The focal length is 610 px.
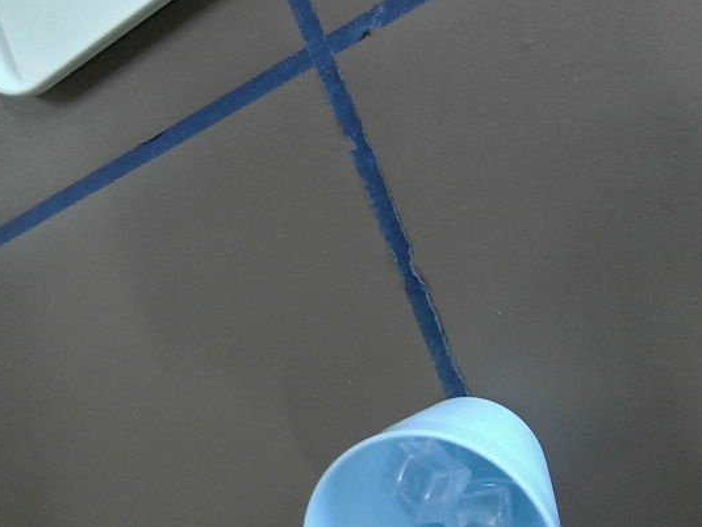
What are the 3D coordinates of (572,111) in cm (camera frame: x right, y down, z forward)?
(8.6, -5.9, 23.2)

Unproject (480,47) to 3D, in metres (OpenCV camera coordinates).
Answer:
(0.052, -0.087, 0.243)

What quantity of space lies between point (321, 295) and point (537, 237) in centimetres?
9.6

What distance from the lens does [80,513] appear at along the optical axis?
1.071ft

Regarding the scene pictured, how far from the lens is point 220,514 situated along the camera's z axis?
0.296 meters

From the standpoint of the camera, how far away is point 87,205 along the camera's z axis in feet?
1.039

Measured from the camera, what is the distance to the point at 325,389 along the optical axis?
0.274m

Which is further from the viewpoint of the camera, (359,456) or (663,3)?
(663,3)

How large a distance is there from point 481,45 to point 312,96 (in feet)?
0.251

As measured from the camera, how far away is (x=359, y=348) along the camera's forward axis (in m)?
0.267

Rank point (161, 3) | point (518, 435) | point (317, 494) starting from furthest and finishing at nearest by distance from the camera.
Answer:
point (161, 3)
point (518, 435)
point (317, 494)

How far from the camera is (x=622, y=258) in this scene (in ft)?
0.750

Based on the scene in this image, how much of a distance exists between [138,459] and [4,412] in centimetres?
9.2

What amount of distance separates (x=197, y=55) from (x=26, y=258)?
0.482 ft

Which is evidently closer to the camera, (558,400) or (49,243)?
(558,400)

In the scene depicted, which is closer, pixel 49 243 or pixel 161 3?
pixel 161 3

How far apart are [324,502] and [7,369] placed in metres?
0.236

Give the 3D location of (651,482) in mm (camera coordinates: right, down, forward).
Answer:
(113, 83, 228)

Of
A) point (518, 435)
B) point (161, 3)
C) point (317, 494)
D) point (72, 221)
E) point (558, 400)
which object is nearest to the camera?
point (317, 494)

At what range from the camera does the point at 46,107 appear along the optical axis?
32.4 cm

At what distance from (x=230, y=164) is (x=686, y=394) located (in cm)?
21.4

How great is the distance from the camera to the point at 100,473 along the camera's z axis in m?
0.321

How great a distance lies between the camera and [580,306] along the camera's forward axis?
23.5 centimetres
